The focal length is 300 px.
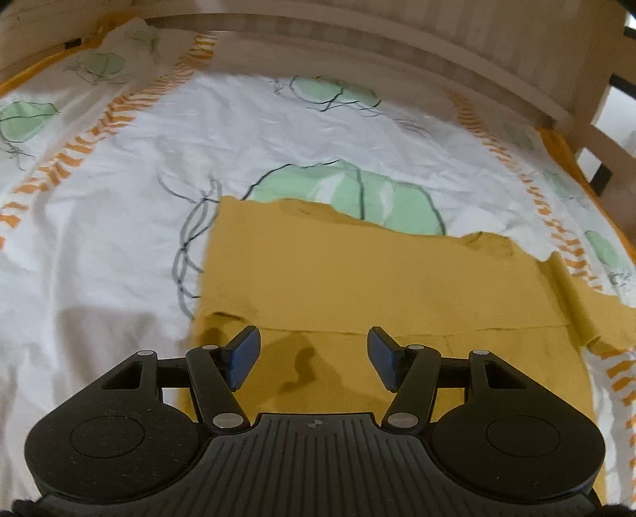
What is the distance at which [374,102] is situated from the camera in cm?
63.4

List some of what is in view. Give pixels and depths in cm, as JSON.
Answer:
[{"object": "sheet", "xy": [99, 223], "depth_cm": 24.2}, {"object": "wooden bed rail", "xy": [357, 22], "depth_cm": 73.6}]

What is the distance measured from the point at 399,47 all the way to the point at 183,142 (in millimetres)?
899

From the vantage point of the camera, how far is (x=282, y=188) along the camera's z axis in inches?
13.12

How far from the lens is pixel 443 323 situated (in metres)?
0.238

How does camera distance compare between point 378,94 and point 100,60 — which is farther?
point 378,94

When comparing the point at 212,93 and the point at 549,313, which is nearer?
the point at 549,313

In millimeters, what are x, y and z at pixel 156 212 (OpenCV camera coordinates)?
(-162, -56, 271)

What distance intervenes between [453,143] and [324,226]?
0.462 metres

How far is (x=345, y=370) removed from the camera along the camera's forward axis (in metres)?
0.198

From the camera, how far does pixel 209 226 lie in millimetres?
276

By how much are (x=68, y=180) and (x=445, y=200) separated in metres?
0.503

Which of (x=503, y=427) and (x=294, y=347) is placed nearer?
(x=503, y=427)

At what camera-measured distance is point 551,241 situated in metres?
0.383

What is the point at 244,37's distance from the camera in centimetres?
75.0

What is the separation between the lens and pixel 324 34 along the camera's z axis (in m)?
0.811

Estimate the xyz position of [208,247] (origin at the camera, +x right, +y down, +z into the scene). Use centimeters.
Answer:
(-9.2, -1.6, 24.6)

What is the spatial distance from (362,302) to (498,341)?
13.8 cm
